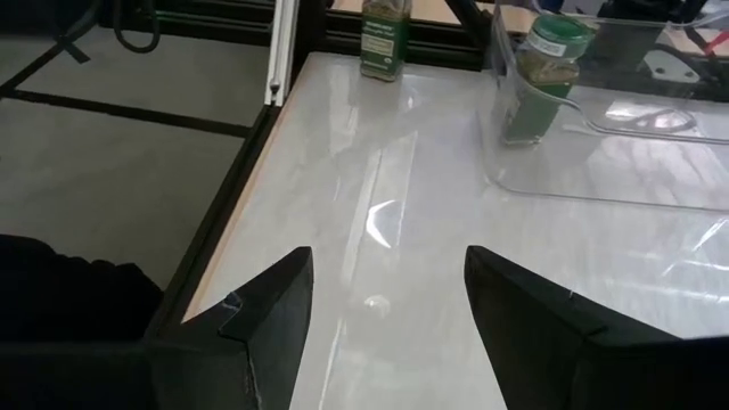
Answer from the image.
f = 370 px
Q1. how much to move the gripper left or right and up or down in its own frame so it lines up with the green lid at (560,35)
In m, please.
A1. right 0.138 m, then up 0.076 m

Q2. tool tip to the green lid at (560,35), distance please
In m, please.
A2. 0.261 m

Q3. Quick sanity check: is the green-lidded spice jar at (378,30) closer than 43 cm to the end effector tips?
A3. yes

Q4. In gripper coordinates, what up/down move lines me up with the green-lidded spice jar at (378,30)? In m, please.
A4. up 0.088 m

